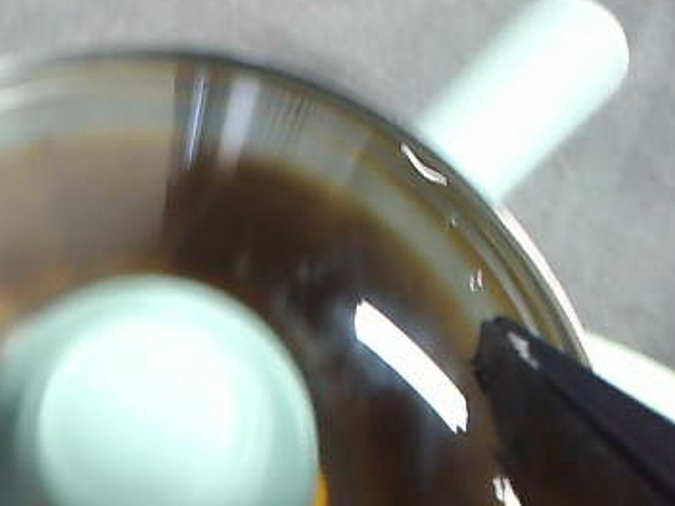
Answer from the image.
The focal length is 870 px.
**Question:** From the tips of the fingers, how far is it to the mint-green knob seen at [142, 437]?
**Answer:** The gap is 19mm.

